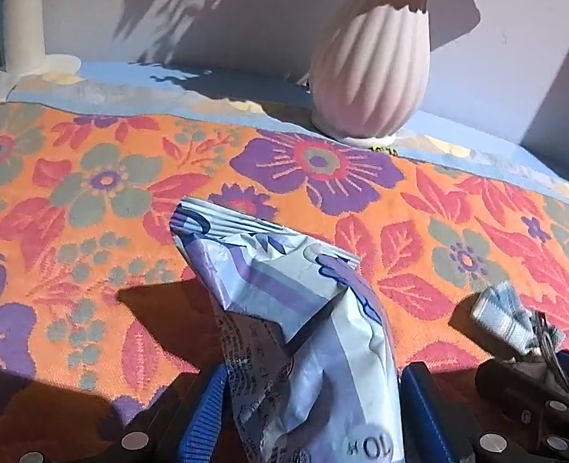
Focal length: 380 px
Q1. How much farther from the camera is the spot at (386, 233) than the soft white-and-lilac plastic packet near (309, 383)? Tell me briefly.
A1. Roughly 12.9 centimeters farther from the camera.

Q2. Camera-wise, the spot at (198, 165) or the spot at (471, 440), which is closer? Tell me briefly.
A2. Should be the spot at (471, 440).

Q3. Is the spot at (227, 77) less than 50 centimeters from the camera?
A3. yes

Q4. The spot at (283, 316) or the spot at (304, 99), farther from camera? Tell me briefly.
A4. It's the spot at (304, 99).

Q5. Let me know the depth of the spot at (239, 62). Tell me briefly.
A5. Looks like 38.7 centimeters.

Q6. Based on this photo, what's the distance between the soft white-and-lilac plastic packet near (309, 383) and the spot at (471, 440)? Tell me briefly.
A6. Looks like 4.0 centimeters.

